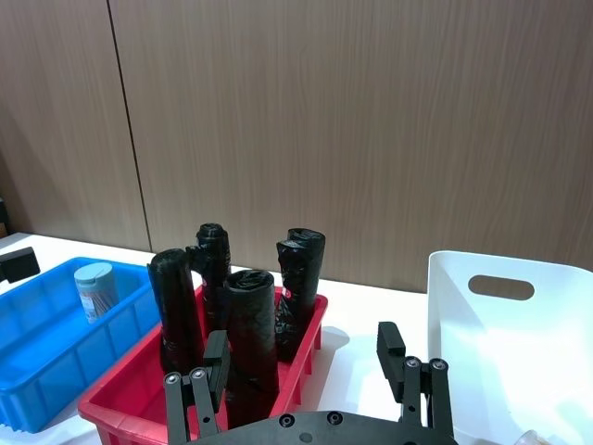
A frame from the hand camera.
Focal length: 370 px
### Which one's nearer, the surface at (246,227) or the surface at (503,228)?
The surface at (503,228).

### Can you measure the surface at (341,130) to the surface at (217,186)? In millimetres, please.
248 mm.

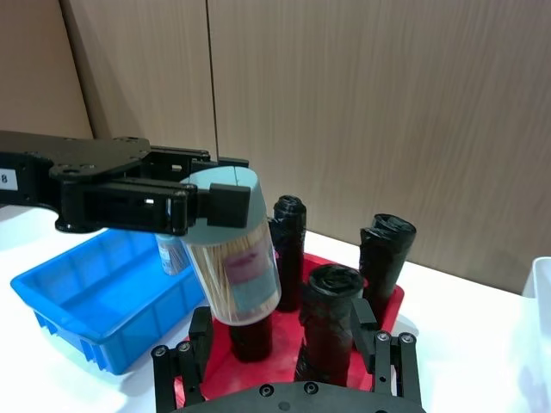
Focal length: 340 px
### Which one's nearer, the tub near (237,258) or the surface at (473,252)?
The tub near (237,258).

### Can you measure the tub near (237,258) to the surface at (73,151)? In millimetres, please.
92 mm.

